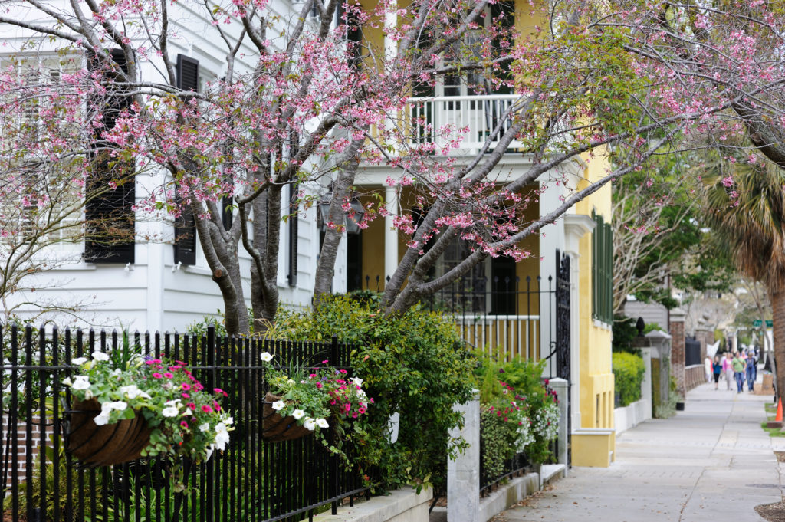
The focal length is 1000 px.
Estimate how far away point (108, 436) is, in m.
4.41
